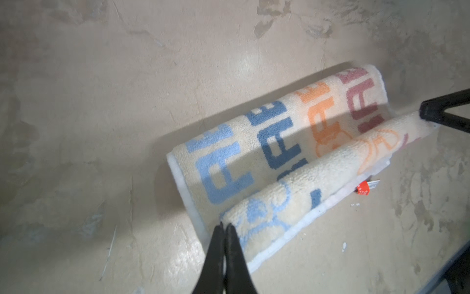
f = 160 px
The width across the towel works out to 11.1cm.
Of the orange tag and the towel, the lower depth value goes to the towel.
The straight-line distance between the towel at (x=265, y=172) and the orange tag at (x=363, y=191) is 15.2cm.
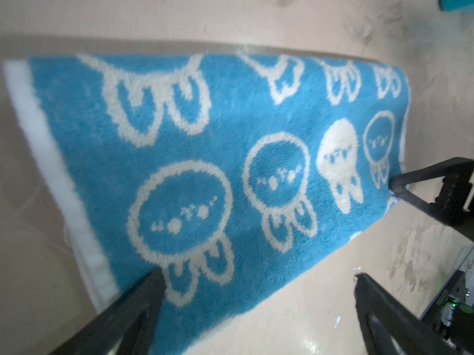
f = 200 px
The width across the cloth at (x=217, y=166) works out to 13.5cm.
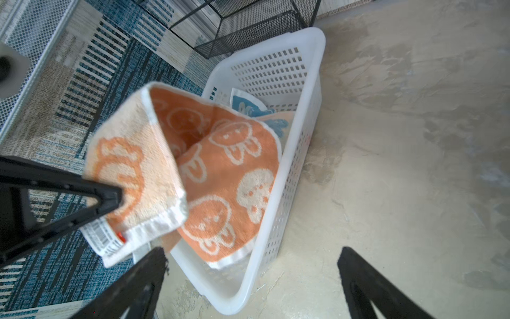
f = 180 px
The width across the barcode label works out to 2.0cm.
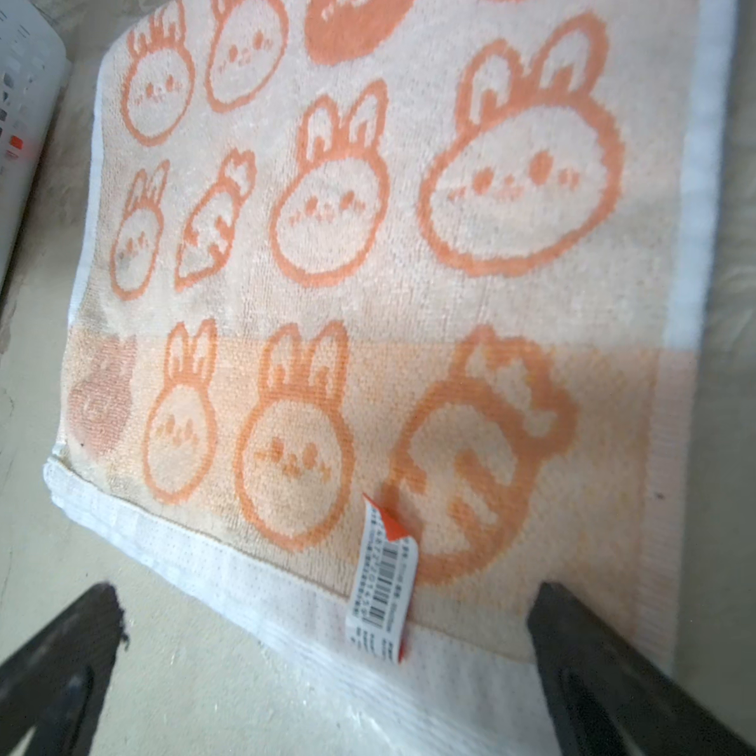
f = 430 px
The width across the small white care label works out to 1.6cm.
